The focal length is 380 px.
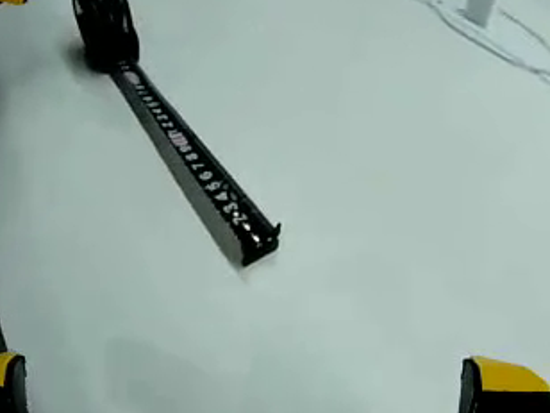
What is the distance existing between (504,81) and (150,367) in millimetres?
432

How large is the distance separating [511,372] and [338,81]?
28.5cm

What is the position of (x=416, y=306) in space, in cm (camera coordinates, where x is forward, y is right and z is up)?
(20.6, 8.3, -5.9)

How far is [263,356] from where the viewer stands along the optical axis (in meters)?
0.186

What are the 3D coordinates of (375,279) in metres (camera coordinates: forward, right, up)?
(0.215, 0.060, -0.044)

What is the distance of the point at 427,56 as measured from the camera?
14.38 inches

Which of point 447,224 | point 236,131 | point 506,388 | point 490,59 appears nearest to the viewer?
point 506,388

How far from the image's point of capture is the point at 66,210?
0.227 meters

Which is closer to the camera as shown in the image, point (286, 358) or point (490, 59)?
point (286, 358)

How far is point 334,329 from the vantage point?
19.7 centimetres

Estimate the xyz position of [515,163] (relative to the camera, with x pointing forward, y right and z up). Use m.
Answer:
(0.281, 0.210, 0.032)

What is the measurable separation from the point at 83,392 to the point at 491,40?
0.559 metres

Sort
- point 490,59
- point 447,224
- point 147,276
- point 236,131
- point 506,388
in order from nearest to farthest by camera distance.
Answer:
1. point 506,388
2. point 147,276
3. point 447,224
4. point 236,131
5. point 490,59

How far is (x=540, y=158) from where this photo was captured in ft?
0.947

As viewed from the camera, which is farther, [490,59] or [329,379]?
[490,59]

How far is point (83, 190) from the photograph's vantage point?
0.779 feet

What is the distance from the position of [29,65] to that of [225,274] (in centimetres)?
32.5

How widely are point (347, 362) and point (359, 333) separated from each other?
0.69 inches

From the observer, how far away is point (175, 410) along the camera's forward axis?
16.5 centimetres

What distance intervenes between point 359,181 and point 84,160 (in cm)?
20.0

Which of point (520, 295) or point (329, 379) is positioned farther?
point (520, 295)

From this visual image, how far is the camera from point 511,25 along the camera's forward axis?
1.500ft

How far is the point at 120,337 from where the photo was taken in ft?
0.603
